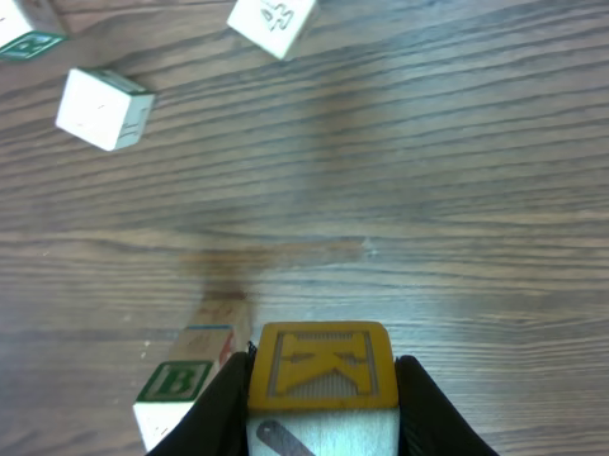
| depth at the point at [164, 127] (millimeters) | 239 |
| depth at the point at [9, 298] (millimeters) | 293 |
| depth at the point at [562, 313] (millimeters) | 250 |
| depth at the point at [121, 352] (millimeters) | 300 |
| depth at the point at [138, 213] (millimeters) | 260 |
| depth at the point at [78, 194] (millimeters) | 260 |
